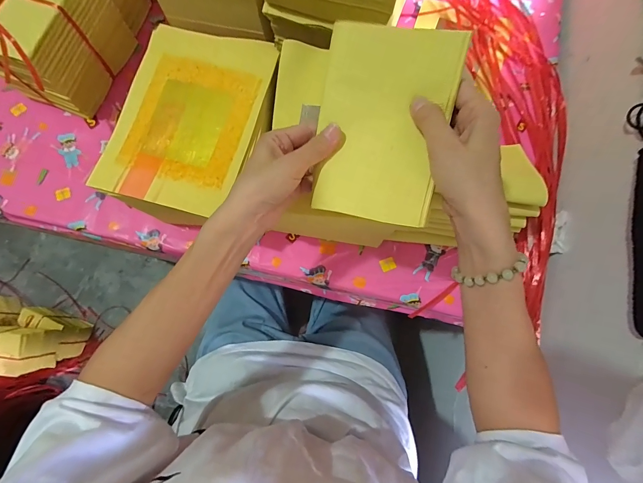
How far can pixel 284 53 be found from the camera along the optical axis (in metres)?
0.40

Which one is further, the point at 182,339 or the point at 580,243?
the point at 580,243

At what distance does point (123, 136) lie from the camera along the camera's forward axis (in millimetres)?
378

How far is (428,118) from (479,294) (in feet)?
0.51

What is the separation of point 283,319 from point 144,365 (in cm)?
36.3

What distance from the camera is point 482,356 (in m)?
0.29

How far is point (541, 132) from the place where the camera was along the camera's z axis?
49.3 centimetres

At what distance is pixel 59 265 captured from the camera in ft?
3.88

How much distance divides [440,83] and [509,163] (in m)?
0.21

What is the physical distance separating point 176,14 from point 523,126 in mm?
554

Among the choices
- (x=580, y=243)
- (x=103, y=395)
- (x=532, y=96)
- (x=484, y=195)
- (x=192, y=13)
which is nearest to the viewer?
(x=484, y=195)

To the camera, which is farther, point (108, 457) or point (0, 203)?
point (0, 203)

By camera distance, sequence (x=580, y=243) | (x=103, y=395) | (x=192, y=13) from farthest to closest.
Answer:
(x=192, y=13)
(x=580, y=243)
(x=103, y=395)

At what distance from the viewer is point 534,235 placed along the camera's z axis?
0.45 m

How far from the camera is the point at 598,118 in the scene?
0.44 m

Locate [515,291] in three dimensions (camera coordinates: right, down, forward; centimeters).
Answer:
(16.0, 4.1, 26.3)

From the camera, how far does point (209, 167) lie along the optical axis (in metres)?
0.37

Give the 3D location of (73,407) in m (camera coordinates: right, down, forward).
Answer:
(-0.203, 0.136, 0.261)

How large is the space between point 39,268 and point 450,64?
148.7 cm

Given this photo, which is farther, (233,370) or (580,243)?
(233,370)

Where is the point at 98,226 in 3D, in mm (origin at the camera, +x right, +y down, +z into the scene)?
(-324, -21, 464)

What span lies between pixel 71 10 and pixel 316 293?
0.50 meters

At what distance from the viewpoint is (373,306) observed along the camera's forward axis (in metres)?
0.50
